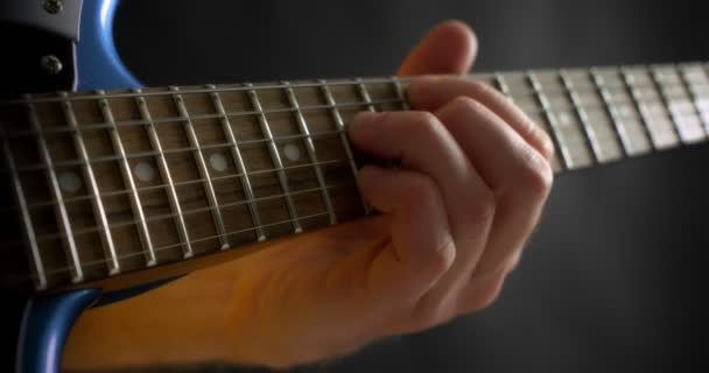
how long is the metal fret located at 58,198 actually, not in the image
54 mm.
